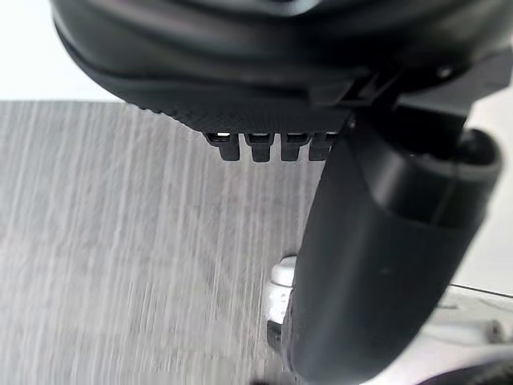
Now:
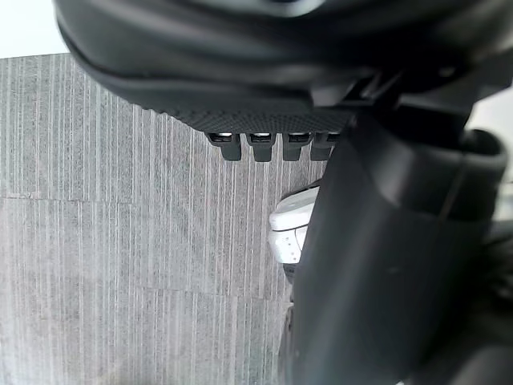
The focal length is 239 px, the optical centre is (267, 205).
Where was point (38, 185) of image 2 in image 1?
[47, 226]
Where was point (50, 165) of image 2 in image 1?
[66, 205]
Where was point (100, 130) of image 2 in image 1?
[129, 173]
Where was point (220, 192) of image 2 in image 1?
[250, 241]
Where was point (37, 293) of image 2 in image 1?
[24, 351]
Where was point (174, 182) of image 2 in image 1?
[202, 229]
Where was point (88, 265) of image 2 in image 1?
[92, 319]
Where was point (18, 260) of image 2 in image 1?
[8, 310]
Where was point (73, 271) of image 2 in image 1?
[72, 326]
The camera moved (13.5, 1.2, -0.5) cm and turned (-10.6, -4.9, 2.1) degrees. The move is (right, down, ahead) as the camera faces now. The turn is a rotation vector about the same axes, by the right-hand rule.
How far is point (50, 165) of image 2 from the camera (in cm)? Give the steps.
Same point in image 1: (66, 205)
Lens distortion: small
Without the rotation = (66, 205) rotated by (10.6, 4.9, -2.1) degrees = (96, 168)
Parallax in x = 96 - 50 = 46 px
Pixels from centre = 96 - 267 = -171 px
Depth = (focal length * move right - pixels from centre * move ahead) / parallax = (239 * 13.5 - (-171) * (-0.5)) / 46 = (3226.5 - 85.5) / 46 = 3141 / 46 = 68.3 cm
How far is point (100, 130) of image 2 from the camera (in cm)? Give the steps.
Same point in image 1: (129, 173)
Lens distortion: small
Without the rotation = (129, 173) rotated by (10.6, 4.9, -2.1) degrees = (148, 134)
Parallax in x = 148 - 100 = 48 px
Pixels from centre = 148 - 267 = -119 px
Depth = (focal length * move right - pixels from centre * move ahead) / parallax = (239 * 13.5 - (-119) * (-0.5)) / 48 = (3226.5 - 59.5) / 48 = 3167 / 48 = 66.0 cm
